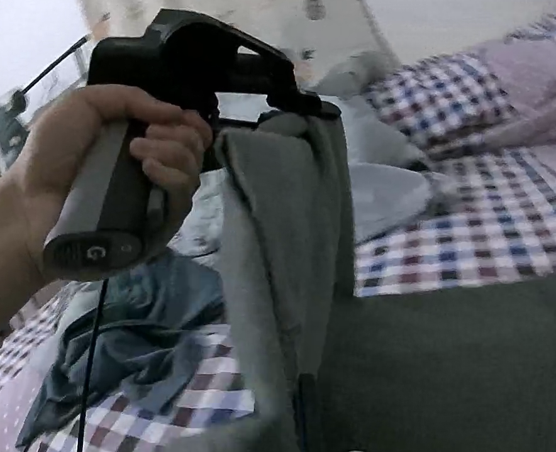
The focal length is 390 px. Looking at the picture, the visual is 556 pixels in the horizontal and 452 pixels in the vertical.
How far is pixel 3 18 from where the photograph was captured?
1754 millimetres

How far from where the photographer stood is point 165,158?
0.18 metres

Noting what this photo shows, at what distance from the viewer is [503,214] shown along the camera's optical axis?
54.0 centimetres

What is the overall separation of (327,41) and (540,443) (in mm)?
1437

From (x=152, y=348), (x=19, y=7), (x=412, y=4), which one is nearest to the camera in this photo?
(x=152, y=348)

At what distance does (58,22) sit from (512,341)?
2.32m

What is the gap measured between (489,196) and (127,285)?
626 mm

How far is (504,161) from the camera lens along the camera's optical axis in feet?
2.48

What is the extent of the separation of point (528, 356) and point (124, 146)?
0.32 metres

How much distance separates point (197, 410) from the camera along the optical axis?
33.3cm

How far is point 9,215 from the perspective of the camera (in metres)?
0.14

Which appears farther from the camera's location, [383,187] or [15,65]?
[15,65]

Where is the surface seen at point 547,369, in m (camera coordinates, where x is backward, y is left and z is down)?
(-0.228, -0.207, 0.102)

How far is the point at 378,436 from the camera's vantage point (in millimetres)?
240

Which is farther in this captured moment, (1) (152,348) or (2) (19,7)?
(2) (19,7)

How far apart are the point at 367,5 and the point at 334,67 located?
520 mm

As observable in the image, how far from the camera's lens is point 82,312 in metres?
0.51

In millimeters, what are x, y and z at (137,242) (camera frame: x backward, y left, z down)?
(-152, 58, 6)

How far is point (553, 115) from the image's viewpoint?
2.448ft

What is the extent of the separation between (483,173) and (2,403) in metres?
0.99

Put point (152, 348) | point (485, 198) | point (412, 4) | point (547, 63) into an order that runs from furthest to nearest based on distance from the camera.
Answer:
point (412, 4) → point (547, 63) → point (485, 198) → point (152, 348)

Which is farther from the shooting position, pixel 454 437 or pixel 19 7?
pixel 19 7

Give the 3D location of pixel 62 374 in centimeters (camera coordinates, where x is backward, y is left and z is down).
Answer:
(-42.4, 28.6, 18.4)
